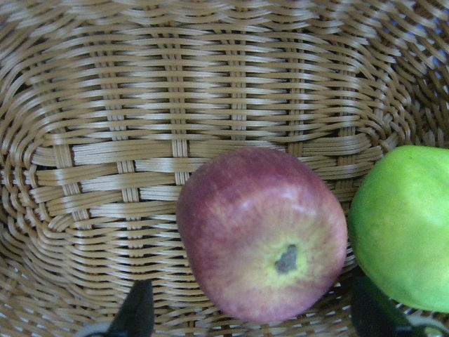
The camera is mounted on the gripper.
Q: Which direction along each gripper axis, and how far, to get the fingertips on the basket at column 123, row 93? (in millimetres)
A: 67 millimeters left, 96 millimeters up, 26 millimeters forward.
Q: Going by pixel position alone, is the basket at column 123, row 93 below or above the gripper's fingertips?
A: Above.
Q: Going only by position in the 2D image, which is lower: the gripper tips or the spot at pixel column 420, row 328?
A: The spot at pixel column 420, row 328.
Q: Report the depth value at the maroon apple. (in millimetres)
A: 129 millimeters.
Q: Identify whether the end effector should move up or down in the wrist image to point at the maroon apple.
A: Up.
